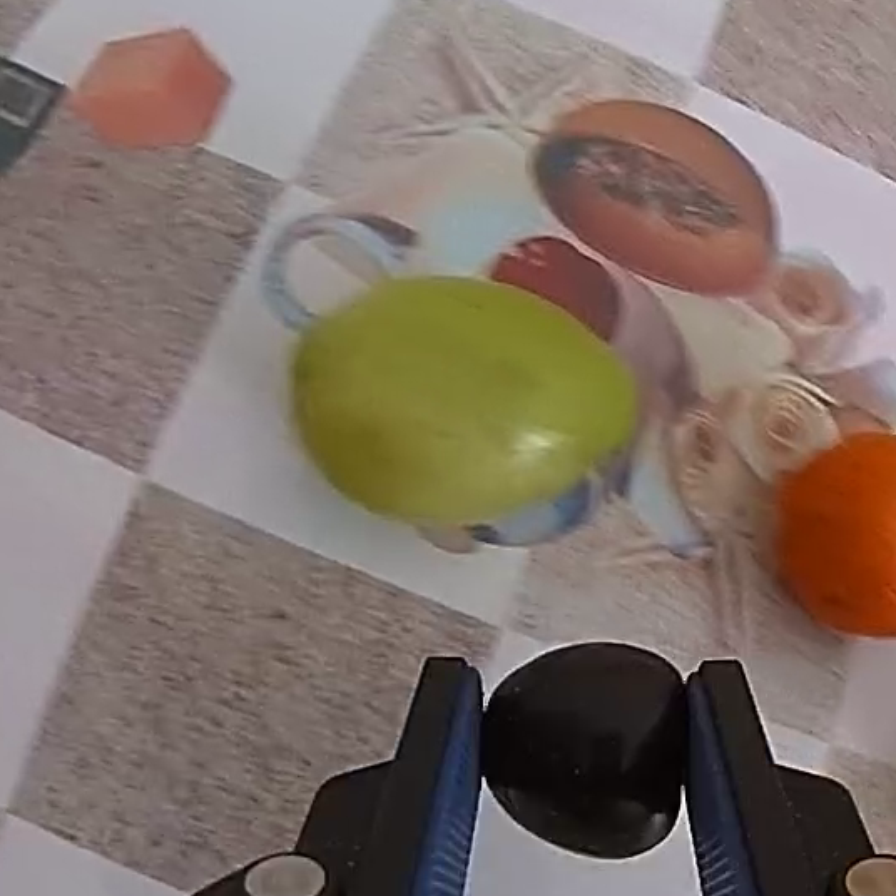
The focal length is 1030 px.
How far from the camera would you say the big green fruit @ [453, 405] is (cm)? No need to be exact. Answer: 15
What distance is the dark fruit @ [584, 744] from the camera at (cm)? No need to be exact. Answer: 11
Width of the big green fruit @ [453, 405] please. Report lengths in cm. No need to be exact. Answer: 4
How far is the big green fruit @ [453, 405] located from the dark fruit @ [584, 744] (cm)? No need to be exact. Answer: 5
